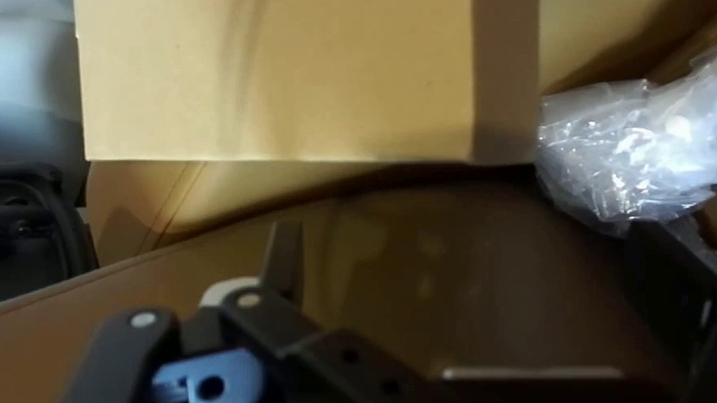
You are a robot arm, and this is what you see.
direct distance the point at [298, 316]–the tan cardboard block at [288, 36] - 8.7cm.
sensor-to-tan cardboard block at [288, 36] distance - 16.5cm.
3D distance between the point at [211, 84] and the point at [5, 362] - 14.7cm.
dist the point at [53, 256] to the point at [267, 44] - 103.1cm.
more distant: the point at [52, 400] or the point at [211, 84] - The point at [52, 400].
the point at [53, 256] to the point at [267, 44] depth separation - 88.2cm.
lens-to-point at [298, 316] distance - 11.2cm.
